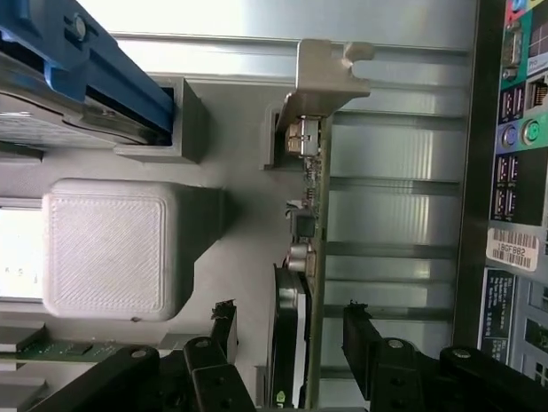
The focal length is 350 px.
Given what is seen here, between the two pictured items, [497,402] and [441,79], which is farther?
[441,79]

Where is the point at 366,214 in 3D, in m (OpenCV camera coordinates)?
(0.057, 0.005, 0.215)

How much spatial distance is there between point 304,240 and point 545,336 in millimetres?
143

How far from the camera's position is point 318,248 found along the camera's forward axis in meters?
0.130

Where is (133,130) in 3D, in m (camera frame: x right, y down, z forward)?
(-0.058, -0.031, 0.145)

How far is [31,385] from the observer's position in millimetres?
208

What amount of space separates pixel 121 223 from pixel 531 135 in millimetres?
191

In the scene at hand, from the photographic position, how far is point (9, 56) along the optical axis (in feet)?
0.223

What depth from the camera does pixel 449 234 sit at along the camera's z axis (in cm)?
21.4

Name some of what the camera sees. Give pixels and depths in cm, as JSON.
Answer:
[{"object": "bent silver metal end bracket", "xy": [324, 77], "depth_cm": 8.7}, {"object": "gpu", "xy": [312, 216], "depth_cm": 13.6}, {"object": "textured grey block", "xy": [108, 250], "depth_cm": 6.7}]

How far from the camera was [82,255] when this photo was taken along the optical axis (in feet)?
0.221

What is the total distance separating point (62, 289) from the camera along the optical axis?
6.8 centimetres

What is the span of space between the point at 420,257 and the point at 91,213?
0.648 ft

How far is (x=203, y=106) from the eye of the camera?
0.201m

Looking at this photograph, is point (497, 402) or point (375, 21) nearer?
point (497, 402)

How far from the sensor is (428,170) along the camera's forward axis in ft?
0.698

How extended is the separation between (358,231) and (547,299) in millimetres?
103

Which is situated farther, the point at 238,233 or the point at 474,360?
the point at 238,233
